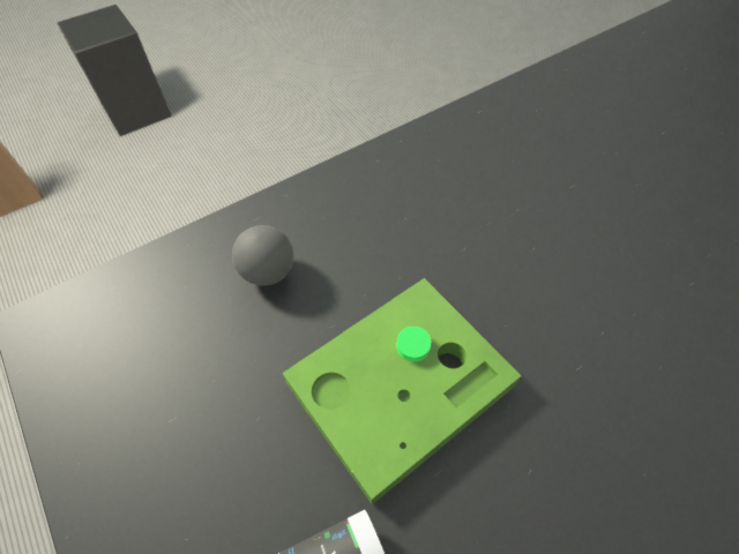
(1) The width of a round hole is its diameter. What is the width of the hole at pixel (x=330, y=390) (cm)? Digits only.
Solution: 3.7
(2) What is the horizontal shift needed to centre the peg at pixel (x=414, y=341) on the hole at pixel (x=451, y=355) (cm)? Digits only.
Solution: 3.9
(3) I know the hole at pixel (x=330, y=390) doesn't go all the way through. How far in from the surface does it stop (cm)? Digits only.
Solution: 0.6
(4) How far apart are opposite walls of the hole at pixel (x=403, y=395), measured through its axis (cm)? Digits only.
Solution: 1.2
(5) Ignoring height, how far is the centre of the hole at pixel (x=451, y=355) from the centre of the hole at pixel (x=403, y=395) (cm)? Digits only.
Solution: 6.4
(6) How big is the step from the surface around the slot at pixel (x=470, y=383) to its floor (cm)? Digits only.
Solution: 0.6
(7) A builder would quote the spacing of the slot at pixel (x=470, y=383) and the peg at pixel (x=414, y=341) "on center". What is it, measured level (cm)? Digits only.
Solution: 6.6
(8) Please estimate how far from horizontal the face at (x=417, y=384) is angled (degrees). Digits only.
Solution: 0
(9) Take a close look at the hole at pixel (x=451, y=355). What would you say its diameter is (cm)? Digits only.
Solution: 2.8
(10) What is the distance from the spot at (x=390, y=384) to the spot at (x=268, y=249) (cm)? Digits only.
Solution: 18.7
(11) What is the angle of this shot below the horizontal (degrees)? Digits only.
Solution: 56
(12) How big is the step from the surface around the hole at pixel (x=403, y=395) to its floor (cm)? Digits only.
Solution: 0.7
